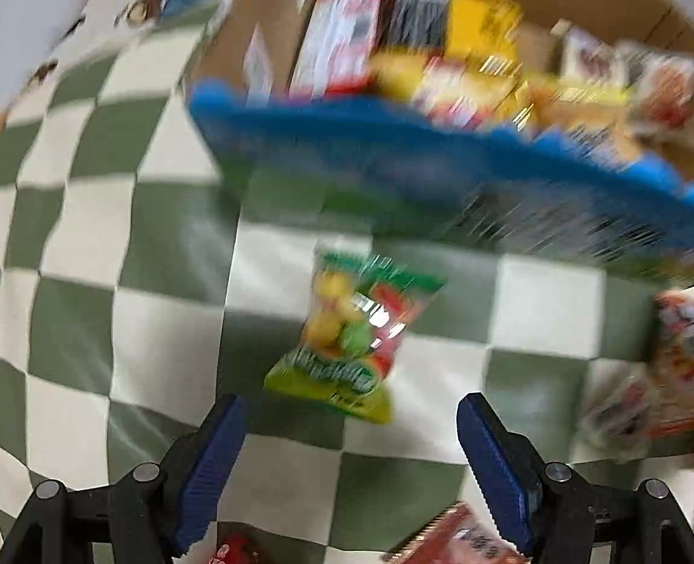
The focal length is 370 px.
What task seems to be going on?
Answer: A gripper seems to be moving small snack packets between the table and a box.
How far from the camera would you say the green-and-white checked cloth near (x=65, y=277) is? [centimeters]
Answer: The depth is 21.7 centimeters.
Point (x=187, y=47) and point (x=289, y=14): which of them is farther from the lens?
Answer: Point (x=187, y=47) is deeper.
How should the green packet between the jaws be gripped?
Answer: Close the jaws gently on its sides so the bag isn't crushed or torn.
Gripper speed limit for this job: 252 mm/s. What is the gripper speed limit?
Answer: 252 mm/s
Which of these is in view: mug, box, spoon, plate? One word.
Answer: Box
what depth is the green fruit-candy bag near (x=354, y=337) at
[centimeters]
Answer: Roughly 21.0 centimeters.
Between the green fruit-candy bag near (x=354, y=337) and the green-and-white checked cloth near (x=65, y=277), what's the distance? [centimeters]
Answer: The distance is about 21.8 centimeters.
